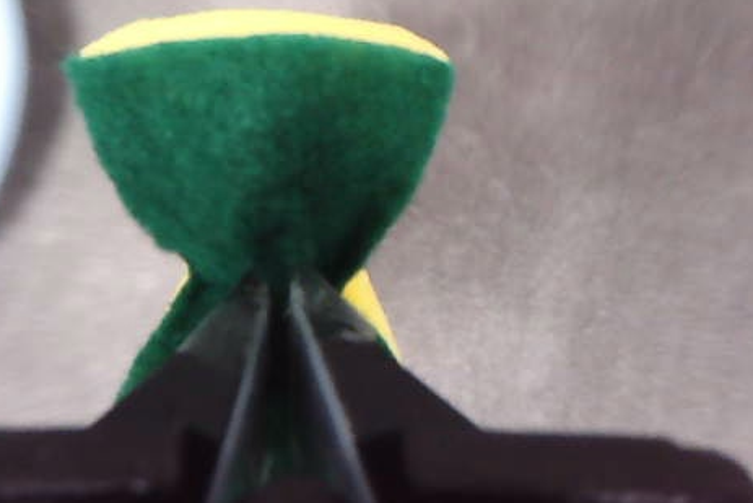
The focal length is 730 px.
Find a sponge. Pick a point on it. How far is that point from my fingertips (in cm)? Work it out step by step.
Where the fingertips would meet: at (279, 287), depth ≈ 13.4 cm
Sponge: at (264, 139), depth ≈ 13.0 cm
Ahead = object depth - fingertip depth = 13.0 - 13.4 = -0.4 cm
Right of the fingertips ≈ -0.3 cm
Down from the fingertips ≈ -2.7 cm
Total distance = sqrt(ahead^2 + right^2 + down^2) = sqrt((-0.4)^2 + (-0.3)^2 + (-2.7)^2) = 2.7 cm
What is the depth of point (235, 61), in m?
0.131
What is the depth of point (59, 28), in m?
0.273
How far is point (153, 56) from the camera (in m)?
0.135
